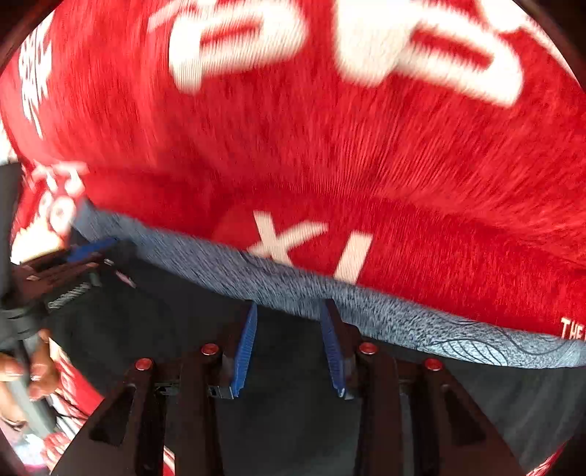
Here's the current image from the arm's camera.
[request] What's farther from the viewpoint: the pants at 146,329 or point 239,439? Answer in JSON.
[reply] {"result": "pants at 146,329"}
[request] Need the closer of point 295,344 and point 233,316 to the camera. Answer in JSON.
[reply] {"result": "point 295,344"}
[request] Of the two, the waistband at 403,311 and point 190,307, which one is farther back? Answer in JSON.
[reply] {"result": "point 190,307"}
